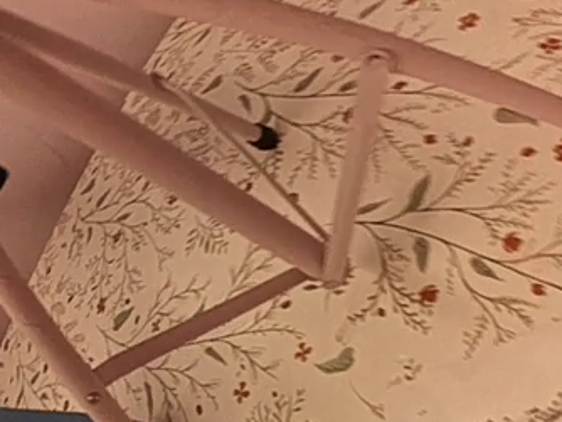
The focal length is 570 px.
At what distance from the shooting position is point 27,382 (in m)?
0.596

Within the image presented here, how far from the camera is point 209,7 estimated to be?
176 millimetres

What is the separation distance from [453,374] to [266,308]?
0.148 m

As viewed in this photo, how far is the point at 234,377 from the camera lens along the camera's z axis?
0.369 metres

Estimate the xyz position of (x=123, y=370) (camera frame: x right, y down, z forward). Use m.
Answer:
(-0.070, 0.069, 0.240)

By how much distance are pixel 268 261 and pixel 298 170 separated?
0.072 m

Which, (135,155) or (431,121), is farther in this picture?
(431,121)

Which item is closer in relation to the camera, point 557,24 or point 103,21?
point 557,24

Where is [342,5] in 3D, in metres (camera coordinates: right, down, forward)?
(0.052, -0.186, 0.496)

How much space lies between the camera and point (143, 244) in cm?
53.3

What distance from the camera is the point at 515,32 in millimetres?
342

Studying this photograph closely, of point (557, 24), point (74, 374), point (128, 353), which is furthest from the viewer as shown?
point (557, 24)

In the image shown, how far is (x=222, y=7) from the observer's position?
17.7cm

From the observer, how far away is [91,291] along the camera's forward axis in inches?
22.51

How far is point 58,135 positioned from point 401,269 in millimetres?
619

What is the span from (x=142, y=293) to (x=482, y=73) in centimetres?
37.5

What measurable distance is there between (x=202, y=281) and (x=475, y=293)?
0.753 feet

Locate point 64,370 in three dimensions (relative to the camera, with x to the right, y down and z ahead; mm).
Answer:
(-86, 60, 209)

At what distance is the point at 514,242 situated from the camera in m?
0.276

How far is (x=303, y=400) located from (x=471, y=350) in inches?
4.24

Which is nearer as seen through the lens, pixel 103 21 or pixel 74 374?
pixel 74 374

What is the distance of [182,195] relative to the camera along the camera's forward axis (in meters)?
0.244

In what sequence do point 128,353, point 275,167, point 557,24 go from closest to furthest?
point 128,353 → point 557,24 → point 275,167
